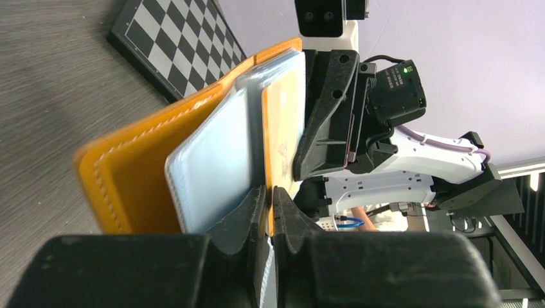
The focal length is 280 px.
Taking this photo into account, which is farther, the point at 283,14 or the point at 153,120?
the point at 283,14

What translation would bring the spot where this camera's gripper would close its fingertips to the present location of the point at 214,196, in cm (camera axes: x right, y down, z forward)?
(-1.8, -0.3, -4.5)

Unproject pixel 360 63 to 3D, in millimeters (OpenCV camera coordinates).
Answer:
(77, -80, 241)

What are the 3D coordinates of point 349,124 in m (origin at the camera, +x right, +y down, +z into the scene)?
(0.064, -0.025, 0.230)

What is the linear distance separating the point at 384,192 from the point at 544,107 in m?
0.56

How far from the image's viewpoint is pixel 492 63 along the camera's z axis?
2.203ft

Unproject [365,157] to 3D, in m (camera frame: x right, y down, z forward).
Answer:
(0.117, 0.003, 0.351)

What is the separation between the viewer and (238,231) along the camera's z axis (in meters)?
0.08

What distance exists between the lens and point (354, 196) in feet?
1.72

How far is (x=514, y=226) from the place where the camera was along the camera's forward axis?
377.1 centimetres

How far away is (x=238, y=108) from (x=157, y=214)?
4.9cm

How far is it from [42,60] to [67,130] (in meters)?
0.06

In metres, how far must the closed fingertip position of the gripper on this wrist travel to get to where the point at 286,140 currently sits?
0.03

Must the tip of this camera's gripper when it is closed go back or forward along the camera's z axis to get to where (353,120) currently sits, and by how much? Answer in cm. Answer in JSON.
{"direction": "forward", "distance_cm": 10.1}

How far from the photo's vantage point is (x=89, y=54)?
0.28 metres

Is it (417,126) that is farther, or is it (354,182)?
(417,126)

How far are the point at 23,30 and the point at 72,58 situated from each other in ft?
0.13

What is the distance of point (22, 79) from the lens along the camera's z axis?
0.727 ft

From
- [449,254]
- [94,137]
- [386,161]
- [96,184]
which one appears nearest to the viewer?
[449,254]

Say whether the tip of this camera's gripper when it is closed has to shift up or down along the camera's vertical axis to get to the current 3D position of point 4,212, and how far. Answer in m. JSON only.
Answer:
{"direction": "down", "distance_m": 0.022}

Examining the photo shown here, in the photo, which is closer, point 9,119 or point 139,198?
point 139,198

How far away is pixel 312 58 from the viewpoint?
235 mm

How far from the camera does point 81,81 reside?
0.888ft

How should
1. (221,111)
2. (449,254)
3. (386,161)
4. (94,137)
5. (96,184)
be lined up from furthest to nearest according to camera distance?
(386,161) → (94,137) → (221,111) → (96,184) → (449,254)

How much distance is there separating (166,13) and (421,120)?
0.68 meters

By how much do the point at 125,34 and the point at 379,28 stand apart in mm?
573

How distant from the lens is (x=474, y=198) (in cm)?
47.8
